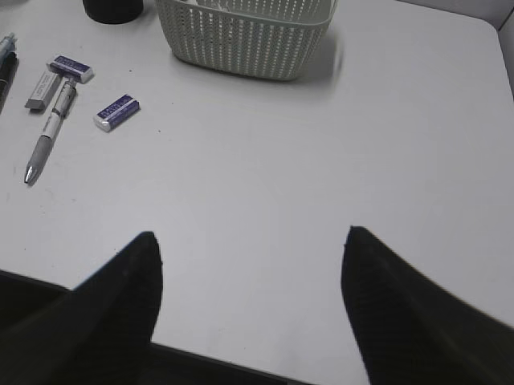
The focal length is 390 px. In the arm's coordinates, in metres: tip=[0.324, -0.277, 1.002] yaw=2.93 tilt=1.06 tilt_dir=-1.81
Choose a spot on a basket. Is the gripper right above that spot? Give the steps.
Basket: at (250, 36)
Where the gripper would land: (234, 384)
Error right in the picture ≈ 0.010 m
Error up in the picture ≈ 0.333 m
Picture right, in the arm's axes = (cos(yaw), sin(yaw)) = (cos(2.93), sin(2.93)) = (-0.978, 0.210)
Picture up, in the arm's axes = (-sin(yaw), cos(yaw)) = (-0.210, -0.978)
Move = error right * picture right + error up * picture up = 0.010 * (-0.978, 0.210) + 0.333 * (-0.210, -0.978) = (-0.080, -0.324) m
Goal = tip + move = (0.324, -0.277) + (-0.080, -0.324) = (0.244, -0.601) m
Distance to move = sqrt((-0.080)^2 + (-0.324)^2) = 0.334 m
Lined up (within 0.02 m)? 0.334 >= 0.02, so no
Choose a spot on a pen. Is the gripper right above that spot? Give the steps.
Pen: at (48, 136)
Where the gripper would land: (234, 384)
Error right in the picture ≈ -0.193 m
Error up in the picture ≈ 0.226 m
Picture right, in the arm's axes = (cos(yaw), sin(yaw)) = (cos(2.93), sin(2.93)) = (-0.978, 0.210)
Picture up, in the arm's axes = (-sin(yaw), cos(yaw)) = (-0.210, -0.978)
Move = error right * picture right + error up * picture up = -0.193 * (-0.978, 0.210) + 0.226 * (-0.210, -0.978) = (0.141, -0.262) m
Goal = tip + move = (0.324, -0.277) + (0.141, -0.262) = (0.465, -0.539) m
Distance to move = sqrt(0.141^2 + (-0.262)^2) = 0.298 m
Lined up (within 0.02 m)? 0.298 >= 0.02, so no
